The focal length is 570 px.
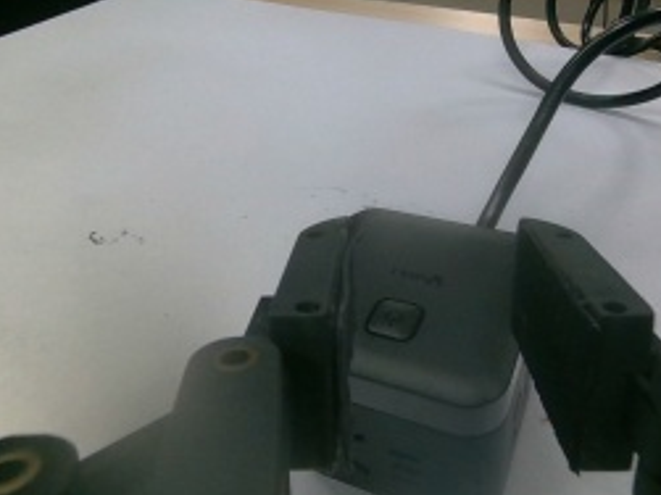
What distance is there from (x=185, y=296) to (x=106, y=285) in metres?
0.038

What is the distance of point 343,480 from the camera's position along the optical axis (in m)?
0.168

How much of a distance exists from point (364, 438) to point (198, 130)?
0.253 m

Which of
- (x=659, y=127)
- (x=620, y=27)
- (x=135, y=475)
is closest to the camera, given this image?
(x=135, y=475)

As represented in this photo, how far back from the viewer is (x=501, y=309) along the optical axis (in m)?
0.136

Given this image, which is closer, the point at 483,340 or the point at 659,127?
the point at 483,340

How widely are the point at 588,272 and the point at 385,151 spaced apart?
9.16 inches

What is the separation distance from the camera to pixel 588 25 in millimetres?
401

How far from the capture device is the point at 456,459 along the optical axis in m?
0.133

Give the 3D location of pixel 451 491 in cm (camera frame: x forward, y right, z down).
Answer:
(14.4, 3.1, 6.1)

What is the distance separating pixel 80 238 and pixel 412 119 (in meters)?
0.186

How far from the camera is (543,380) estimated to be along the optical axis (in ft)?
0.286

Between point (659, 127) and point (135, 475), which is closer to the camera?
point (135, 475)

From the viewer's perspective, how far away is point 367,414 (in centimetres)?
13.9

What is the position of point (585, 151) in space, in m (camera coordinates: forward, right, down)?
(0.281, 0.131, -0.049)

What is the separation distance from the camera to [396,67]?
0.385m

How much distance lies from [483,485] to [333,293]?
0.087 m

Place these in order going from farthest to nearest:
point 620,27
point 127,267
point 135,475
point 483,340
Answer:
1. point 127,267
2. point 620,27
3. point 483,340
4. point 135,475

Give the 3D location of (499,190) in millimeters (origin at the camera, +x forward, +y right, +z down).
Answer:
(213, 65, -22)

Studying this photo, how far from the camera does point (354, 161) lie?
303mm

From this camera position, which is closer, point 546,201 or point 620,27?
point 620,27

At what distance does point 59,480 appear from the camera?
59mm

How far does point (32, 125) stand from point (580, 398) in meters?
0.400
